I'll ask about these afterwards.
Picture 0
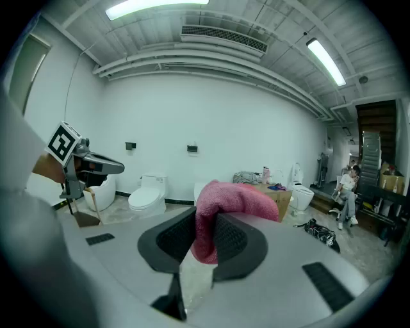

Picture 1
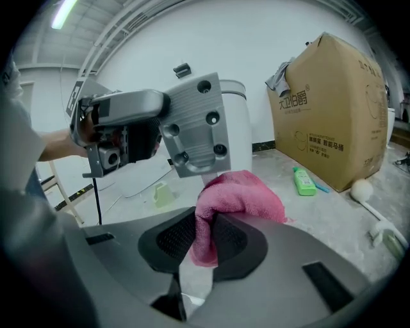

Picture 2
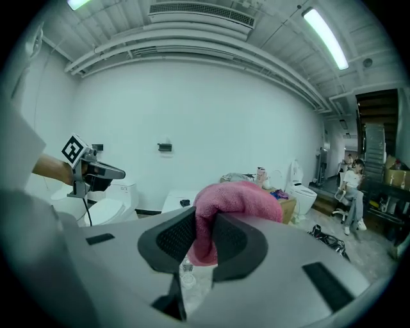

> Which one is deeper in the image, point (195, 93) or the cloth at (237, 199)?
point (195, 93)
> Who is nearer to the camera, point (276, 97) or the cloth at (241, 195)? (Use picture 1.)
cloth at (241, 195)
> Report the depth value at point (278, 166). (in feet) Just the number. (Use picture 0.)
6.1
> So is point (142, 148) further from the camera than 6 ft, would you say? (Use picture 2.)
No
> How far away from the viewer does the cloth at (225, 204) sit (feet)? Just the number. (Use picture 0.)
0.3
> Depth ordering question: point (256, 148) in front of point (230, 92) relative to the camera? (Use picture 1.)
No
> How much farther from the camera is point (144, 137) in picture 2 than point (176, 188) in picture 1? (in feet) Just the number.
1.7
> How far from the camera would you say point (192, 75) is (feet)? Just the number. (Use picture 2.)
3.8
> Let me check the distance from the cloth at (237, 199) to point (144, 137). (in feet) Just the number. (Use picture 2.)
4.7
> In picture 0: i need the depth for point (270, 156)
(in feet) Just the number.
5.9
